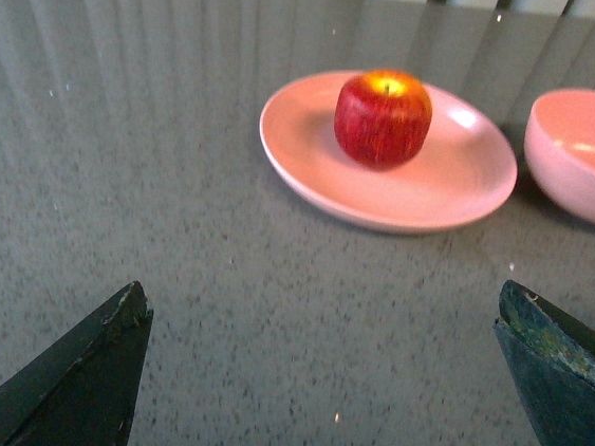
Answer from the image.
[request] By how much should the gripper move forward to bring its tips level with the bowl located at (570, 134)?
[reply] ~25.4 centimeters
[request] Does the ray from the fingers go within 5 centimeters of the apple located at (385, 108)? Answer yes or no.
[reply] No
[request] My fingers vs the plate located at (460, 179): how far apart, left to right?
[reply] Right: 13.0 centimeters
[request] Along the approach vector, what's the offset from the TCP to the apple located at (385, 108)?
[reply] ~19.3 centimeters
[request] Moving forward 10 centimeters along where it's aimed, does the hand stay short of the plate located at (460, 179)? Answer yes or no.
[reply] Yes
